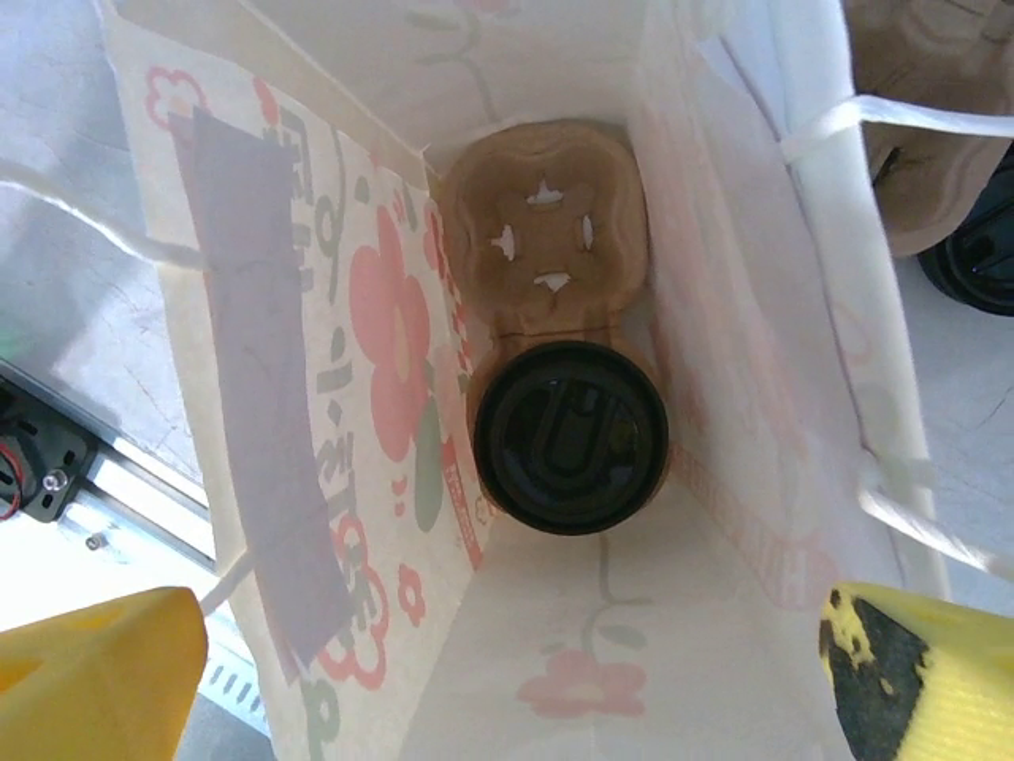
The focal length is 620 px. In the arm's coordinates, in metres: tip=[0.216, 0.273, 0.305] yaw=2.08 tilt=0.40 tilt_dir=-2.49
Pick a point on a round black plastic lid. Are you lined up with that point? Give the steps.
Round black plastic lid: pixel (574, 438)
Where the gripper would land: (532, 436)
Error right in the picture ≈ 0.018 m
Error up in the picture ≈ 0.000 m
Picture right, in the arm's axes = (cos(yaw), sin(yaw)) = (cos(2.08), sin(2.08)) = (-0.487, 0.873)
Picture up, in the arm's axes = (-sin(yaw), cos(yaw)) = (-0.873, -0.487)
Move = error right × picture right + error up × picture up = 0.018 × (-0.487, 0.873) + 0.000 × (-0.873, -0.487) = (-0.009, 0.016) m
New position = tip + move = (0.216, 0.273) + (-0.009, 0.016) = (0.207, 0.289) m
Distance to move = √((-0.009)² + 0.016²) = 0.018 m
Lined up (within 0.02 m)? 0.018 < 0.02, so yes
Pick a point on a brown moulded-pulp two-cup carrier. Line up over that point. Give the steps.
Brown moulded-pulp two-cup carrier: pixel (544, 238)
Where the gripper would land: (532, 436)
Error right in the picture ≈ 0.007 m
Error up in the picture ≈ 0.104 m
Picture right, in the arm's axes = (cos(yaw), sin(yaw)) = (cos(2.08), sin(2.08)) = (-0.487, 0.873)
Picture up, in the arm's axes = (-sin(yaw), cos(yaw)) = (-0.873, -0.487)
Move = error right × picture right + error up × picture up = 0.007 × (-0.487, 0.873) + 0.104 × (-0.873, -0.487) = (-0.094, -0.045) m
New position = tip + move = (0.216, 0.273) + (-0.094, -0.045) = (0.122, 0.228) m
Distance to move = √((-0.094)² + (-0.045)²) = 0.104 m
Already lined up (within 0.02 m)? 0.104 ≥ 0.02, so no
